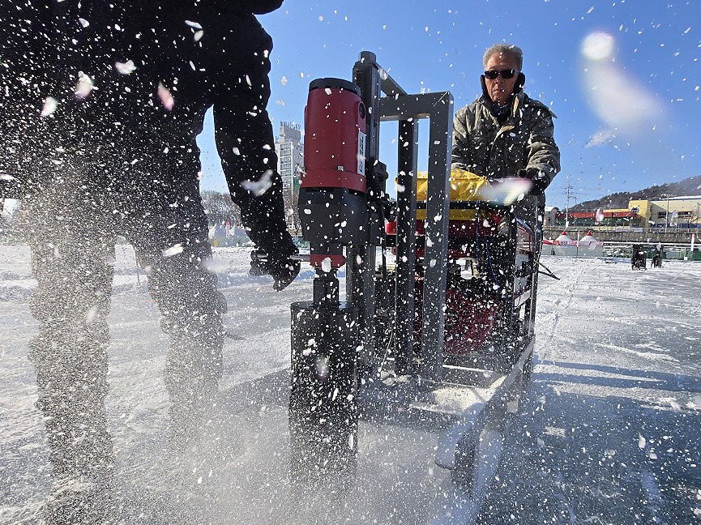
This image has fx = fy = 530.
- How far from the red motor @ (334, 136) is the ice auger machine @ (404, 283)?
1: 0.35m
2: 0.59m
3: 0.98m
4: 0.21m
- 2
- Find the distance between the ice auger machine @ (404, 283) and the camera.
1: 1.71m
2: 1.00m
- 1
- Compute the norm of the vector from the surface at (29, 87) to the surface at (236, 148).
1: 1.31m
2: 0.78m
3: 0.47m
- 3
